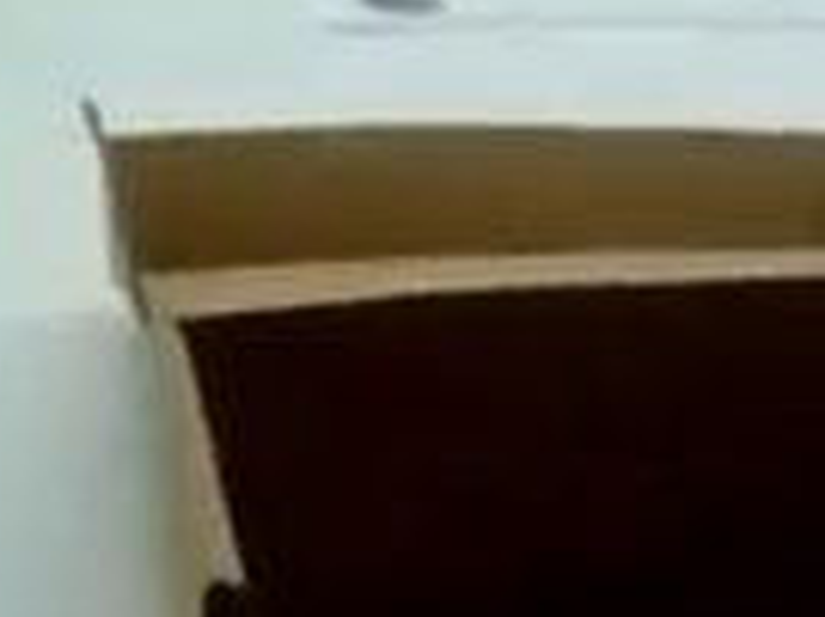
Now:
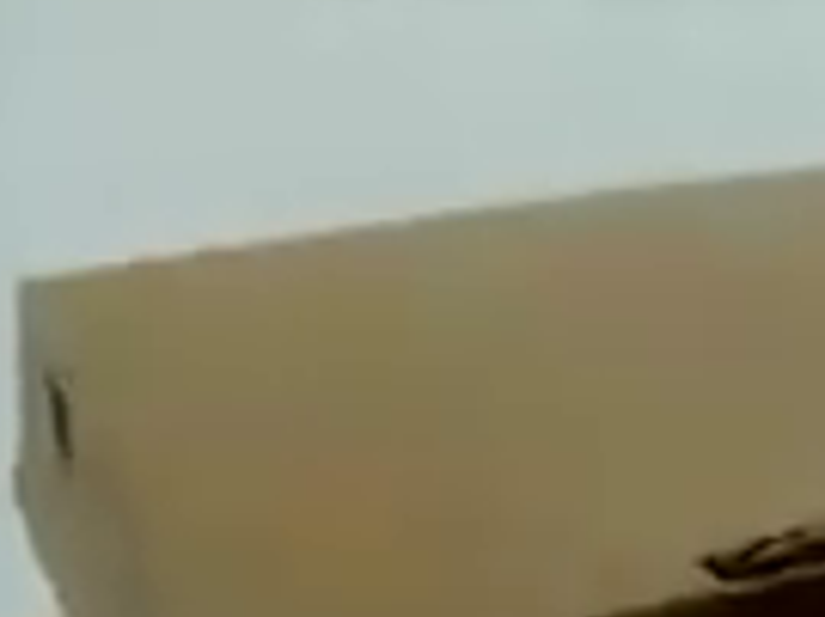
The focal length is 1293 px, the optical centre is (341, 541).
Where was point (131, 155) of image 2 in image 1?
hidden
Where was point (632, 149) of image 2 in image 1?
hidden
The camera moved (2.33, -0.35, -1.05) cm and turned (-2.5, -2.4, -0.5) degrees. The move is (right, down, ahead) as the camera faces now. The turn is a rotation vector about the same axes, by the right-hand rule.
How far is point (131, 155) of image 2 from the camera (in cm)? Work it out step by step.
Same point in image 1: hidden, so can't triangulate
Depth by eye ≈ 43.5 cm
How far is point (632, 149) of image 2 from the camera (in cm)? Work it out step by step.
Same point in image 1: hidden, so can't triangulate
Depth by eye ≈ 44.7 cm
